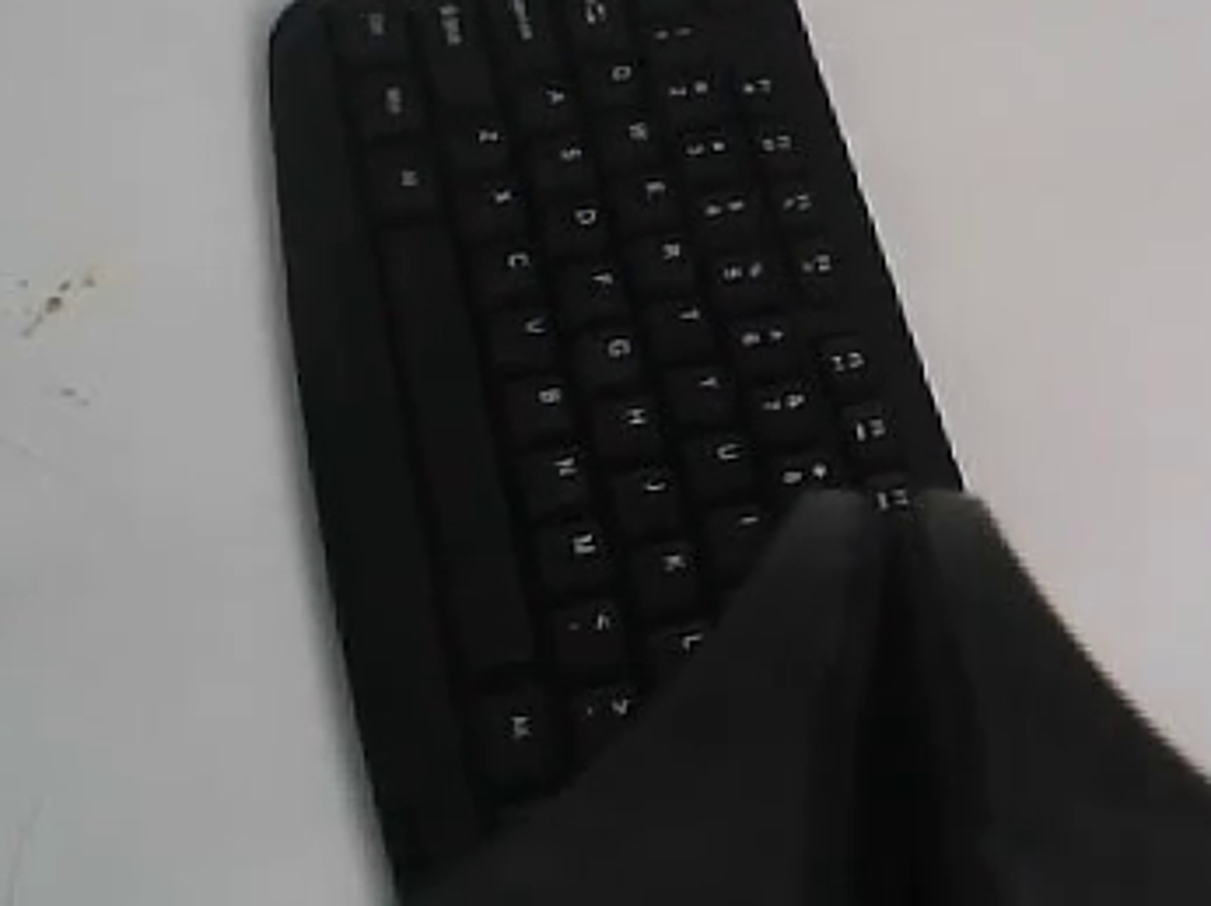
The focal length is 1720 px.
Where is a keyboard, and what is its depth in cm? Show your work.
Pixel: (600, 323)
Endpoints: (308, 455), (908, 332)
Apparent size = √((908 - 308)² + (455 - 332)²) = 612 px
True size ≈ 14.8 cm
Distance from the camera = focal length · true size / apparent size = 1720 · 14.8 / 612 = 41.6 cm
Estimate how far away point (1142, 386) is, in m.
0.461
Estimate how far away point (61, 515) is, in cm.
39.4
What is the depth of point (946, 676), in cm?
8.9
